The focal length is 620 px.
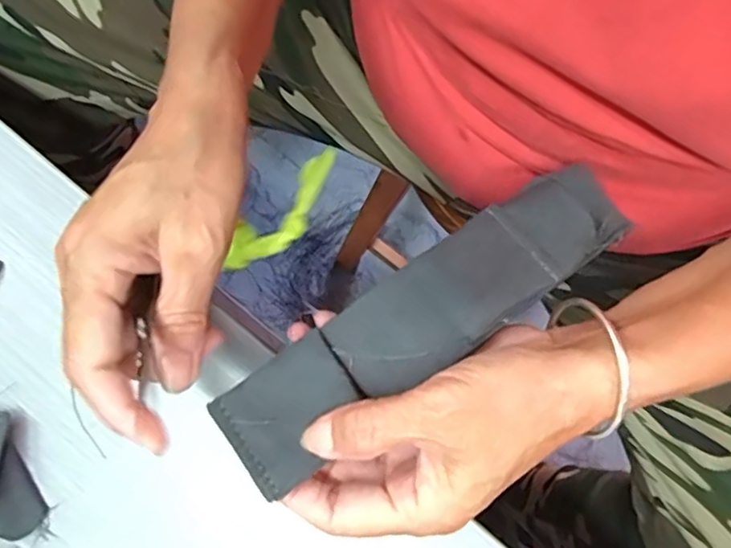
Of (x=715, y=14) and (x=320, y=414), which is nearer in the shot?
(x=715, y=14)

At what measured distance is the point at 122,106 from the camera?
1.554ft

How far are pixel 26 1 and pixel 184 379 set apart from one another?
31.1 centimetres

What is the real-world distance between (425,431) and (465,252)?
3.24 inches

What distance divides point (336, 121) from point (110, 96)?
174 mm

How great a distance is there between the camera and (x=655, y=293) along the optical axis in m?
0.274

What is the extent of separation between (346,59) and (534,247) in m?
0.212

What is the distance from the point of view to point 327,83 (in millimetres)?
421

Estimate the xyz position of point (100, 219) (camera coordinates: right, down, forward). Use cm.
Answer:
(-9.5, -1.9, 22.1)

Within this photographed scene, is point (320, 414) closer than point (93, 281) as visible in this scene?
No

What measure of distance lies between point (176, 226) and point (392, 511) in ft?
0.439

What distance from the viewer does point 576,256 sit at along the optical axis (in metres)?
0.266

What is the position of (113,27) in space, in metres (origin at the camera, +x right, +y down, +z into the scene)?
(-0.167, -0.163, 0.409)

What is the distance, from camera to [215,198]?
0.232 meters

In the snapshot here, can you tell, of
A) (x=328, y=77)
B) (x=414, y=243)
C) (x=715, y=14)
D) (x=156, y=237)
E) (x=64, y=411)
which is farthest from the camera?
(x=414, y=243)

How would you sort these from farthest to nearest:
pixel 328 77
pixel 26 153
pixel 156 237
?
pixel 328 77, pixel 26 153, pixel 156 237

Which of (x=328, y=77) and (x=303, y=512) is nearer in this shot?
(x=303, y=512)

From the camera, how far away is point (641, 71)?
22.3 cm

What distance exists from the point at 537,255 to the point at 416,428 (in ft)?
0.314

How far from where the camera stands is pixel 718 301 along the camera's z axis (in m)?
0.254

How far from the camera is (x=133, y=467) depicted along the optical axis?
0.316 m

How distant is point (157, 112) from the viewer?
24.7 cm

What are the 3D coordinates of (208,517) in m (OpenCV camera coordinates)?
(-0.083, 0.129, 0.327)
